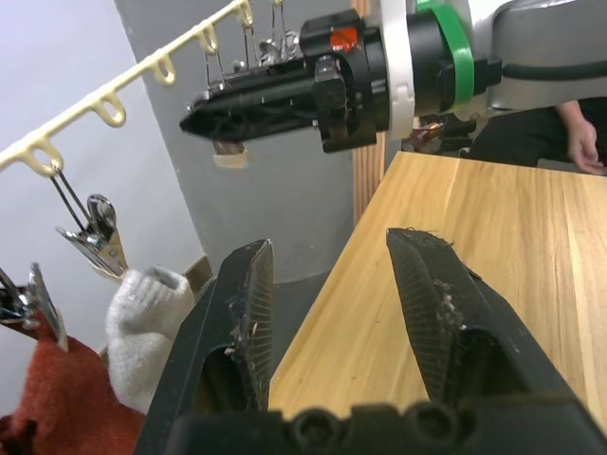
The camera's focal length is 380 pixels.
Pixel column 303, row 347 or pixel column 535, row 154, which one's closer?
Pixel column 303, row 347.
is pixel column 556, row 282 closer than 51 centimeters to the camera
Yes.
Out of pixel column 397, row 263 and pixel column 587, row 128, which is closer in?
Pixel column 397, row 263.
